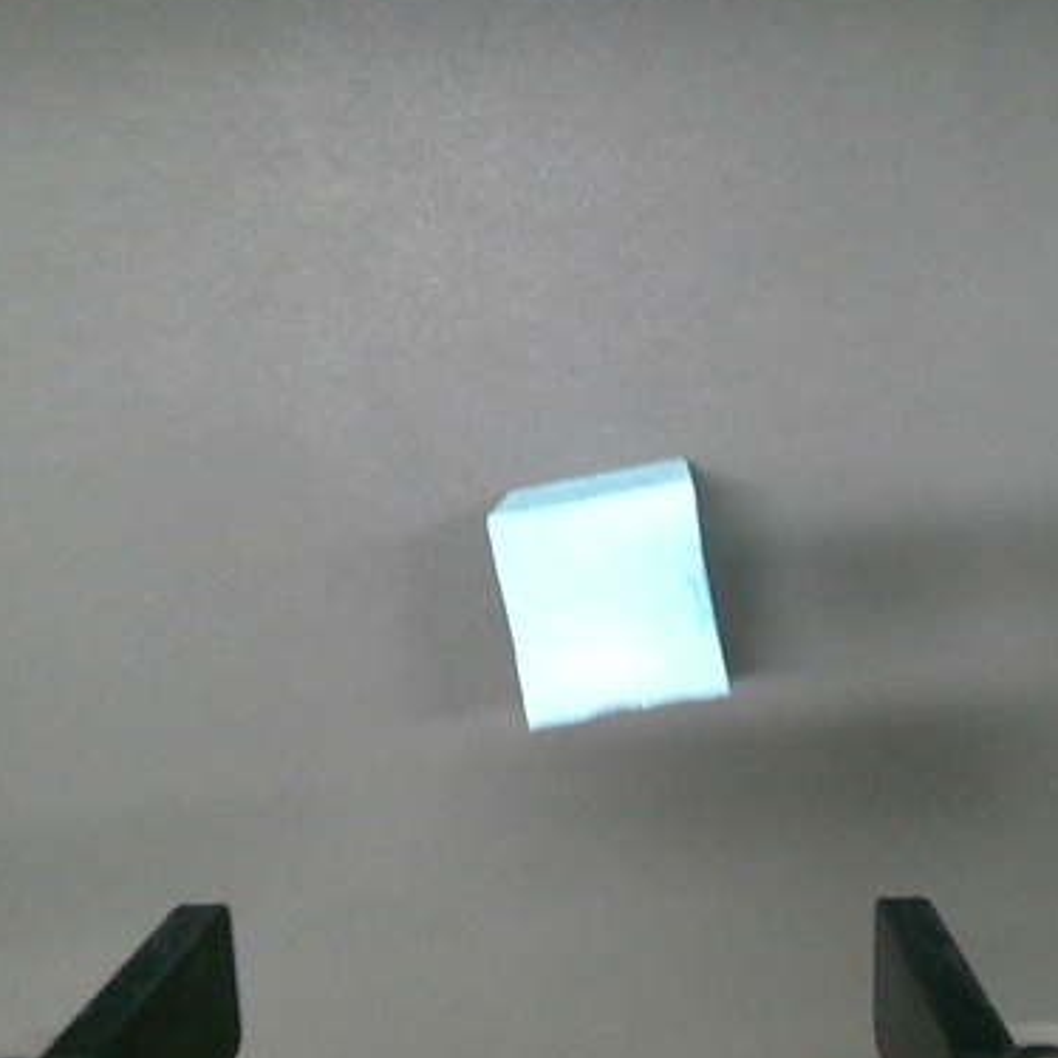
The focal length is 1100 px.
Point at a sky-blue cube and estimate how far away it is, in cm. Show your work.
Location: (598, 553)
Endpoints: (506, 612), (707, 576)
Size in the image = sqrt((707 - 506)**2 + (612 - 576)**2) = 204 px
Actual size ~ 5.7 cm
Distance = focal length * actual size / size in the image = 1100 * 5.7 / 204 = 30.7 cm
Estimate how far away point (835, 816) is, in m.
0.37
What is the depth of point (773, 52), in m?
0.33
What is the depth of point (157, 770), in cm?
37.5
